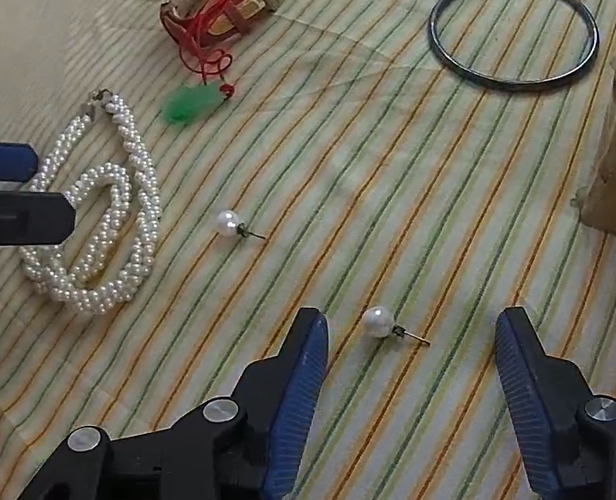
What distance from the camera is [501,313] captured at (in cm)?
11.3

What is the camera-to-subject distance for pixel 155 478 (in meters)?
0.068

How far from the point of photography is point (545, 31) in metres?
0.154

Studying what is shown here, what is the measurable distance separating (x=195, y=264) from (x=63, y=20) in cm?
23.1

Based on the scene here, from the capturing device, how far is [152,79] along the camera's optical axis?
20.4 cm

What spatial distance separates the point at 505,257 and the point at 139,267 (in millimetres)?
119

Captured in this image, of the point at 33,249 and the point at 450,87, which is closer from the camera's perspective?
the point at 450,87

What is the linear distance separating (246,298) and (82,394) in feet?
0.234

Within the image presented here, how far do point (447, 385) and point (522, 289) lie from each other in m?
0.034

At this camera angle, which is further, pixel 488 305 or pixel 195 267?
pixel 195 267

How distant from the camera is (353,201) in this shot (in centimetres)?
14.8

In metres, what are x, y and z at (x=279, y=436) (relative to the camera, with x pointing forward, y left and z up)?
(0.077, 0.006, -0.032)

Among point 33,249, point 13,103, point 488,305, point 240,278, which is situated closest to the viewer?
point 488,305

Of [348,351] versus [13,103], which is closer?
[348,351]

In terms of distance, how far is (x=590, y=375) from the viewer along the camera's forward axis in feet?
0.348

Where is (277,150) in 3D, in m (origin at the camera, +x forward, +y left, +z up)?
(0.165, 0.011, 0.035)

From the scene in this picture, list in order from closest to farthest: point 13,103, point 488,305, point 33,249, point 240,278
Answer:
point 488,305
point 240,278
point 33,249
point 13,103

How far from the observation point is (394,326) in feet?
0.416

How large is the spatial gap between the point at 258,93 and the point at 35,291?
0.403 feet

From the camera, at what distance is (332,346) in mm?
131

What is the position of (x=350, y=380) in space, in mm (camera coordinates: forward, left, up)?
(126, -11, -36)

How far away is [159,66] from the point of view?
0.208m

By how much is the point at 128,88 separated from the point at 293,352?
0.168 meters
